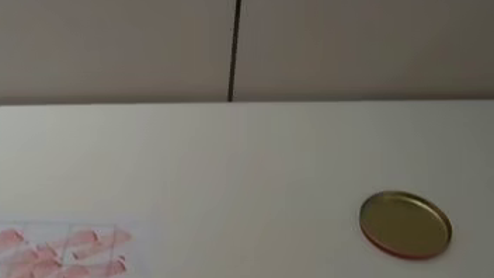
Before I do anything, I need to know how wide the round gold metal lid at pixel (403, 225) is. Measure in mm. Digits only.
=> 65
